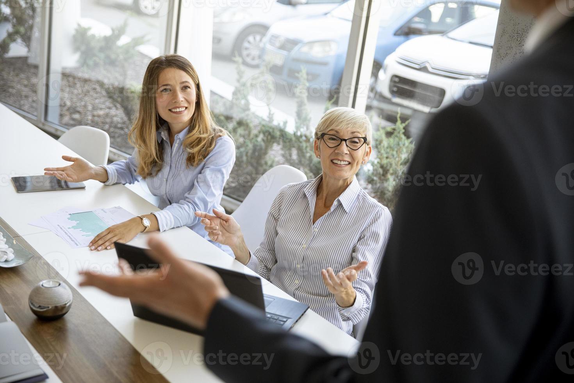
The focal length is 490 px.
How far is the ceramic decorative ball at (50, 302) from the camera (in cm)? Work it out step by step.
Endpoints: (28, 299), (72, 299)
True size: about 13.0 cm
Size in pixels = 72 - 28 = 44 px
Distance = focal length * true size / size in pixels = 490 * 13.0 / 44 = 144.8 cm
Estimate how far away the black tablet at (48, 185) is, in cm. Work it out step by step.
Endpoints: (14, 187), (83, 182)
True size: about 36.3 cm
Size in pixels = sqrt((83 - 14)^2 + (187 - 182)^2) = 69 px
Distance = focal length * true size / size in pixels = 490 * 36.3 / 69 = 257.8 cm
